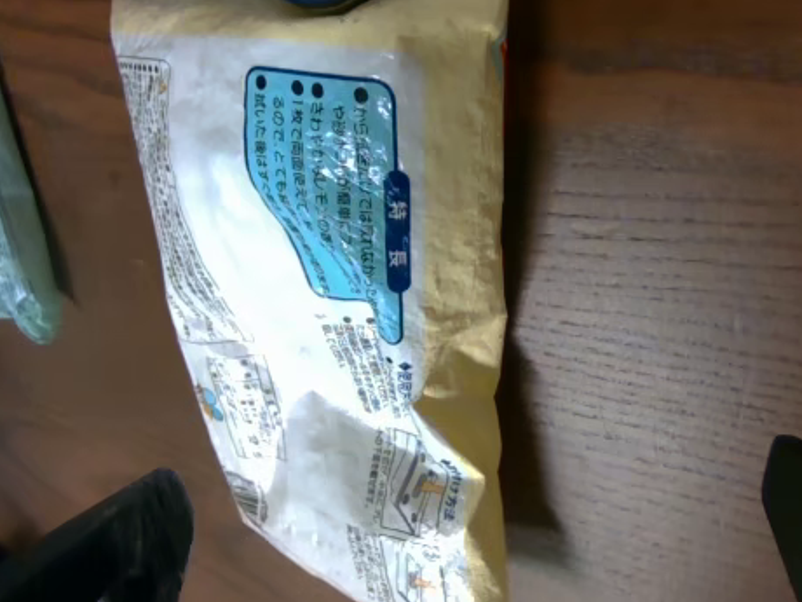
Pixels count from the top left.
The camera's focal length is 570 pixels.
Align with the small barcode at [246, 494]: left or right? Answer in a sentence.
In this image, the small barcode at [246, 494] sits on the gripper's left.
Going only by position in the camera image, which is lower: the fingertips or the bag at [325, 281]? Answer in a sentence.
The fingertips are lower in the camera image.
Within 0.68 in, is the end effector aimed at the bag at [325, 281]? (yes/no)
no
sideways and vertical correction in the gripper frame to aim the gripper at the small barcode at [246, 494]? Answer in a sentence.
The sideways and vertical offset from the gripper's axis to the small barcode at [246, 494] is 7.8 cm left and 8.1 cm down.
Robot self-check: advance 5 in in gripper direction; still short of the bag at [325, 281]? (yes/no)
no
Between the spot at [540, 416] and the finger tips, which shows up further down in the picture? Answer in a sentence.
The finger tips are further down in the picture.
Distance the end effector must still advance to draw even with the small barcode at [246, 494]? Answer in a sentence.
Along the tool axis, the small barcode at [246, 494] sits beyond the tool tip by 8.5 cm.
